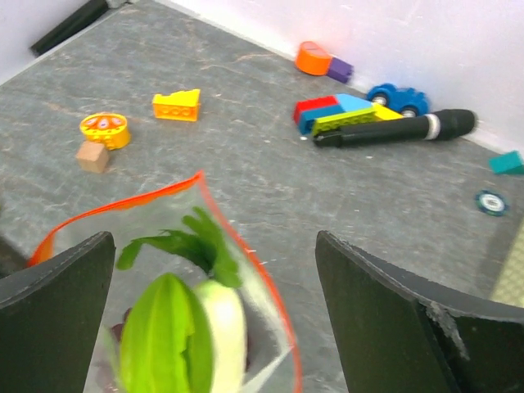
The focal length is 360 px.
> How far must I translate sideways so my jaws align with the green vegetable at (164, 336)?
Left by 3.3cm
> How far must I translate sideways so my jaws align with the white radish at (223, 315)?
Right by 0.6cm
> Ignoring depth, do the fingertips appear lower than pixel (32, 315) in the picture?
No
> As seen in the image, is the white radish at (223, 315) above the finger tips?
No
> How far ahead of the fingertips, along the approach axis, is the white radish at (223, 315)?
1.9cm
